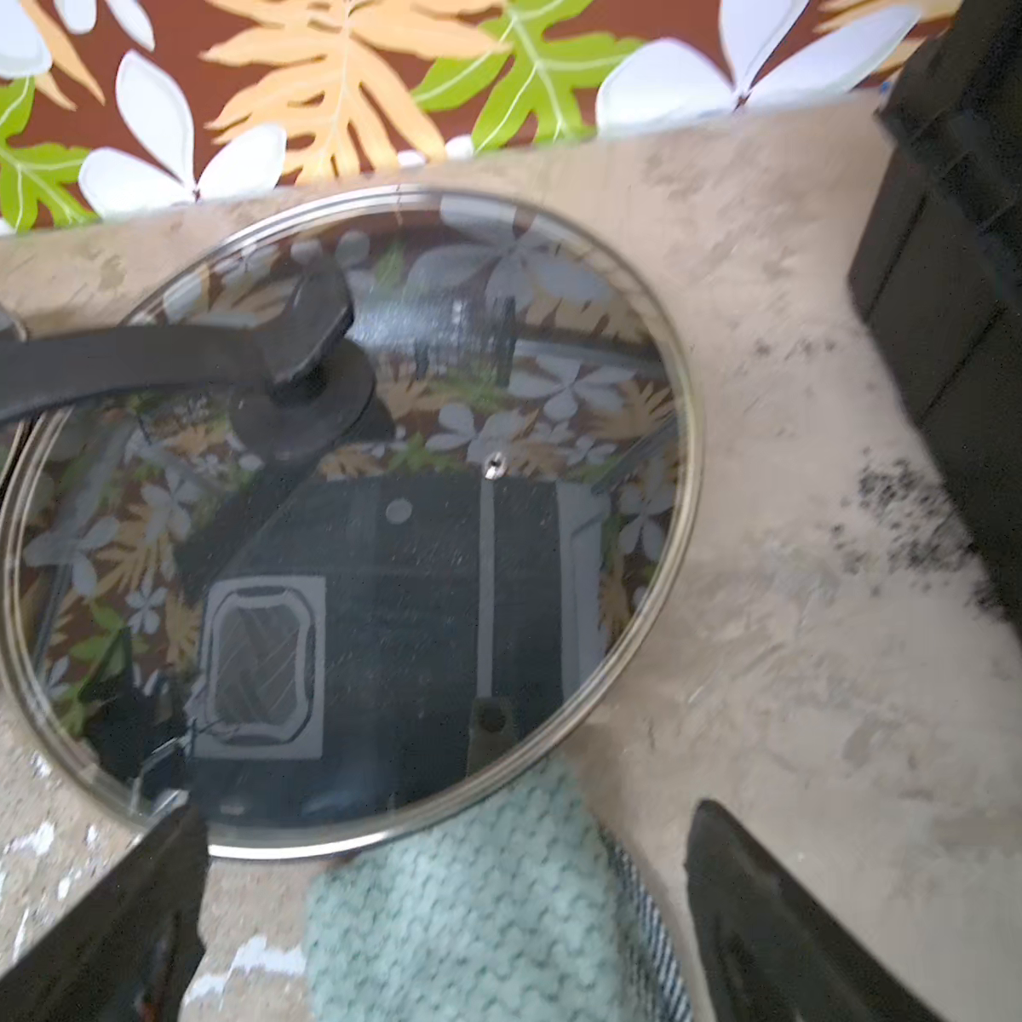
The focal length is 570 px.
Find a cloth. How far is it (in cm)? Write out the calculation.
Position in the image: (467, 911)
Opposite edges: (308, 891), (620, 891)
Size in the image = 620 - 308 = 312 px
Physical size ≈ 12.3 cm
Distance from the camera = focal length × physical size / size in the image = 570 × 12.3 / 312 = 22.5 cm
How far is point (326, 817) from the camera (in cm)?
18.0
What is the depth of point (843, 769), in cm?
23.2
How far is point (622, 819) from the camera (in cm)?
23.9
